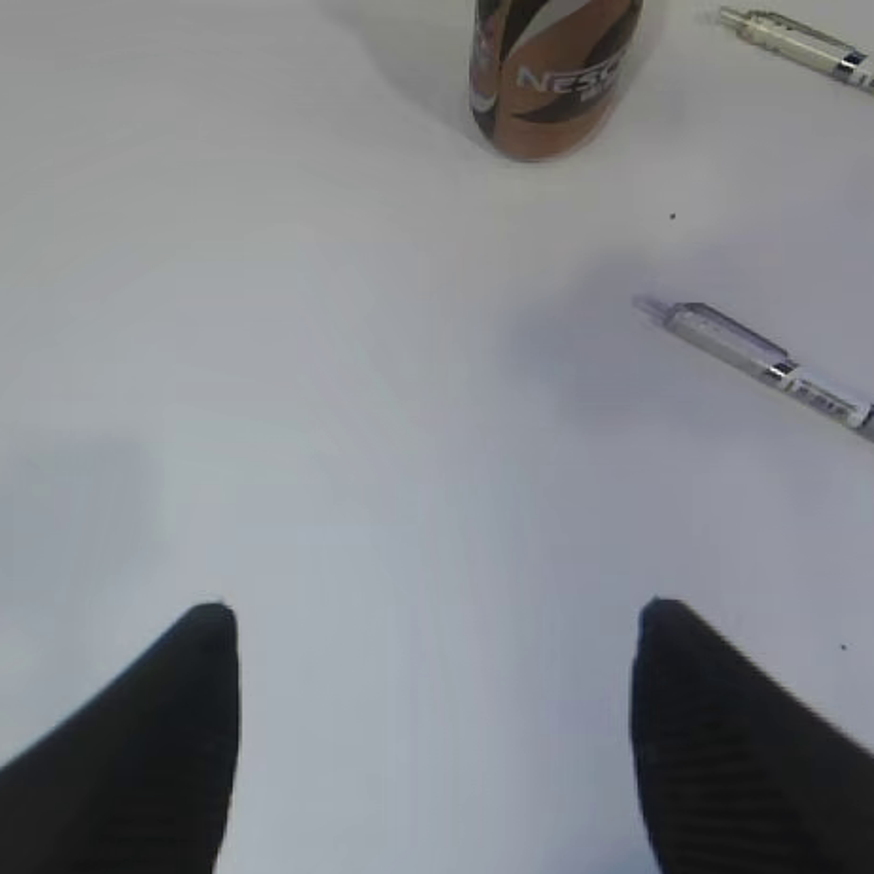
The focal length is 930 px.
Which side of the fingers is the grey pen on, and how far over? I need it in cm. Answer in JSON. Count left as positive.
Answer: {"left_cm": -14.9}
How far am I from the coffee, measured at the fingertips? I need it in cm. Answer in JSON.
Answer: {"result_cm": 25.5}
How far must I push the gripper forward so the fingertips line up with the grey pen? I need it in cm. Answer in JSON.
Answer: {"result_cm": 24.1}
